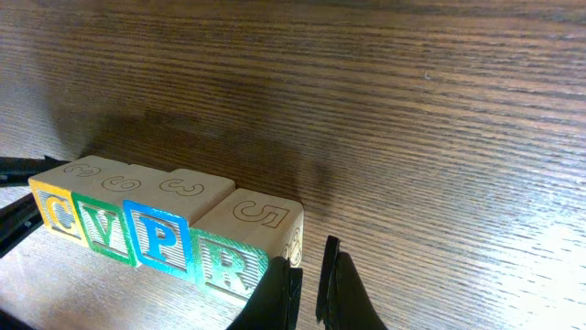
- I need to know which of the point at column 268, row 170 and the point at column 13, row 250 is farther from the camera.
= point at column 13, row 250
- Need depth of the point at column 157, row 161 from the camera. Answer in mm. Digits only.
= 138
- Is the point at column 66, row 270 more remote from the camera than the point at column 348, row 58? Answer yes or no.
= Yes
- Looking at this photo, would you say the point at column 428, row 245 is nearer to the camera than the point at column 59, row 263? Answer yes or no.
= Yes
